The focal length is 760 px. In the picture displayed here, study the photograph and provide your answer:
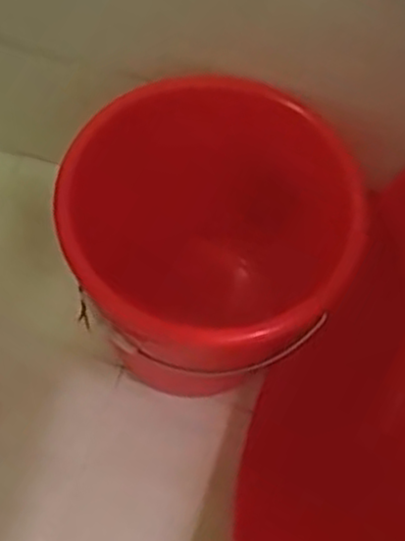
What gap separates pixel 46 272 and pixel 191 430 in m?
0.318

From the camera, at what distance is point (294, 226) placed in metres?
1.091

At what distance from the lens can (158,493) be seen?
3.513ft

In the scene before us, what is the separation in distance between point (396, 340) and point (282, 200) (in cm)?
26.4

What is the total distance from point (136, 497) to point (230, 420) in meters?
0.165

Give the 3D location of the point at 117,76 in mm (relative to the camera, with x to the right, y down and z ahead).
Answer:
(-115, -262, 1001)

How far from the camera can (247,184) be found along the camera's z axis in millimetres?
1078

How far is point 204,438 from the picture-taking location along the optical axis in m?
1.093

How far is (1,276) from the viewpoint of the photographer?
1150 mm

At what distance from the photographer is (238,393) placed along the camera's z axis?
1096mm

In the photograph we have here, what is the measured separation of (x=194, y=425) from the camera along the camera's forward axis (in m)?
1.099

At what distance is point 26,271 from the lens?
3.780ft

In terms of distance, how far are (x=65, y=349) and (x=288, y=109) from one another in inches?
18.71

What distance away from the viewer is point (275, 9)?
0.899 m

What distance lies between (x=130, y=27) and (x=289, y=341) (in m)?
0.448

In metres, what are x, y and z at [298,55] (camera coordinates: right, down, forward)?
(0.120, -0.269, 0.940)

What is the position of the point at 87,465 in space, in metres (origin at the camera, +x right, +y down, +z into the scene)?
(-0.160, 0.269, 1.076)
